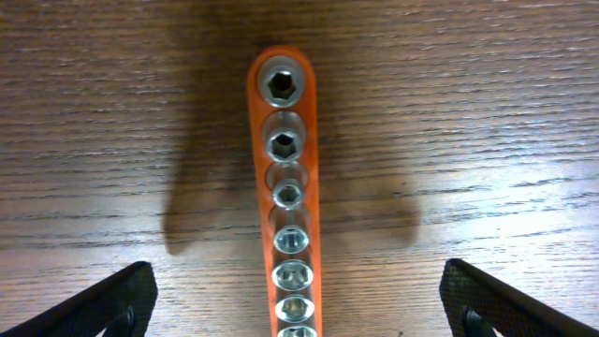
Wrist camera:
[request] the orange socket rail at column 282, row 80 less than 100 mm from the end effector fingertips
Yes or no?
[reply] yes
